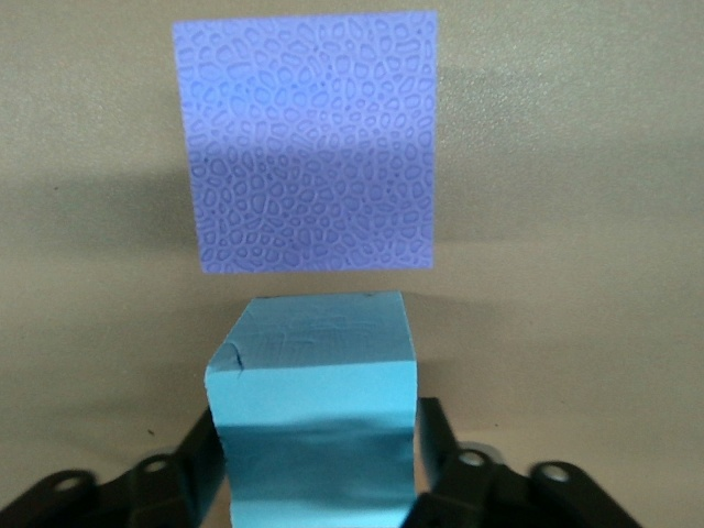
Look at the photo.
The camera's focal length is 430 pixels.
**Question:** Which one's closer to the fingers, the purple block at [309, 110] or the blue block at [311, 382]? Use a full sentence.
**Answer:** Comparing distances from the fingertips to the purple block at [309, 110] and to the blue block at [311, 382], the shorter one belongs to the blue block.

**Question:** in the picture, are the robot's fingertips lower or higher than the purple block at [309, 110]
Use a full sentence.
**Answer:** The robot's fingertips are lower in the picture.

